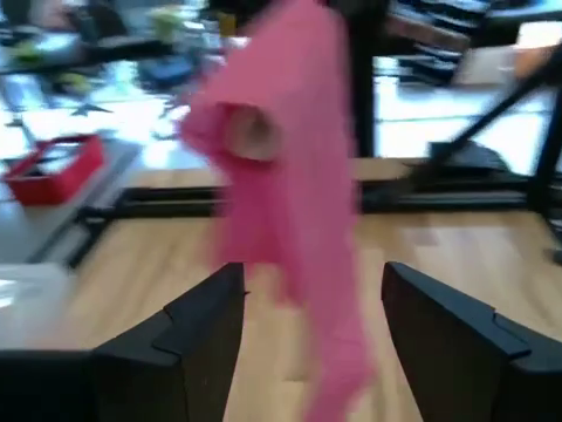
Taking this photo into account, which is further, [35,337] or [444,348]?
[35,337]

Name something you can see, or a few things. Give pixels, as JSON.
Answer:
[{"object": "bandage", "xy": [289, 201]}]

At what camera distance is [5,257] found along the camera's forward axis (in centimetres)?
195.5

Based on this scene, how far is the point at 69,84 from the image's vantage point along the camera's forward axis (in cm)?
313.8

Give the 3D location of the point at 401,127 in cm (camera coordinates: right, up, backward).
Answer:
(78.3, 54.7, -250.3)

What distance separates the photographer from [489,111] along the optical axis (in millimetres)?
523

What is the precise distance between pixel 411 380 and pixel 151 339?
60 mm

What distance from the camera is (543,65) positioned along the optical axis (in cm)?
47.9

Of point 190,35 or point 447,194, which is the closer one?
point 447,194

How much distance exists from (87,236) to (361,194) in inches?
19.48

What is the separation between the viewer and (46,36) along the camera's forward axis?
2289mm

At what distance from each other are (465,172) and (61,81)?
344.2cm

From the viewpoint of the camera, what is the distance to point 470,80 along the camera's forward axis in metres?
2.847

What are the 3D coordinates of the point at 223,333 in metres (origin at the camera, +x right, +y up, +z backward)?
(-0.012, -0.026, -0.081)

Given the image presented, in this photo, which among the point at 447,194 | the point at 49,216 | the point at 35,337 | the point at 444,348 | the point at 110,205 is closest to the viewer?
the point at 444,348

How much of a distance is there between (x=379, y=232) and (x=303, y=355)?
23.9 centimetres

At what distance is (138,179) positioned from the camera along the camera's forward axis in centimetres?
80.7

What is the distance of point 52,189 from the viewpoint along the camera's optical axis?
229.9 centimetres
